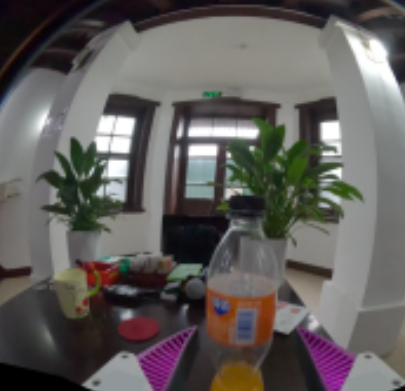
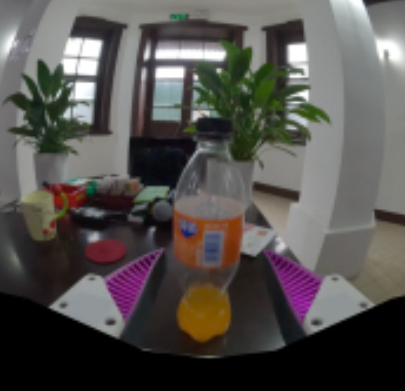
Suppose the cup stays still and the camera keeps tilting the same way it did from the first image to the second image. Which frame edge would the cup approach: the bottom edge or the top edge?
the top edge
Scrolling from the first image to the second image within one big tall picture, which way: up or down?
down
